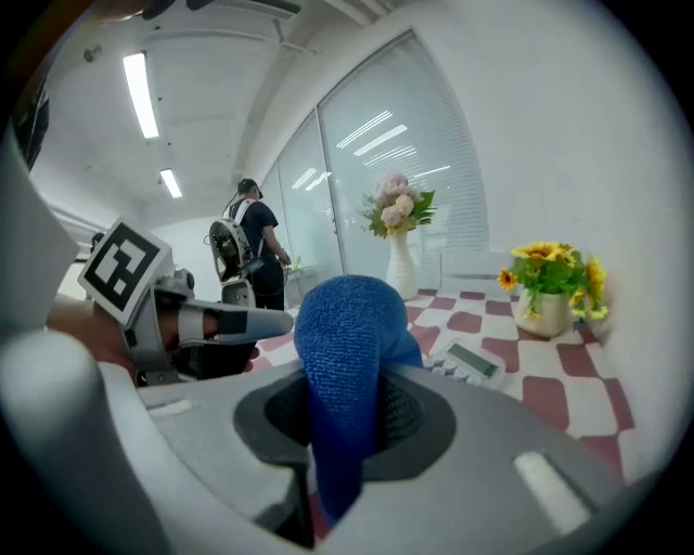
Query: Please estimate how far the calculator at [468, 364] lies from pixel [371, 258]. In mm, please.
Result: approximately 1057 mm
Query: I need to know if the calculator at [468, 364] is closer than 100 mm to the camera. Answer yes or no.
Result: no
Query: What's the camera depth reading for pixel [397, 134]? In mm, please.
Result: approximately 780 mm
Query: I'd like to know the distance between the cloth at [345, 348] and pixel [313, 227]. In mm, please.
Result: approximately 1712 mm
Query: Depth estimate for pixel [357, 312], please. In mm, please.
Result: approximately 85 mm
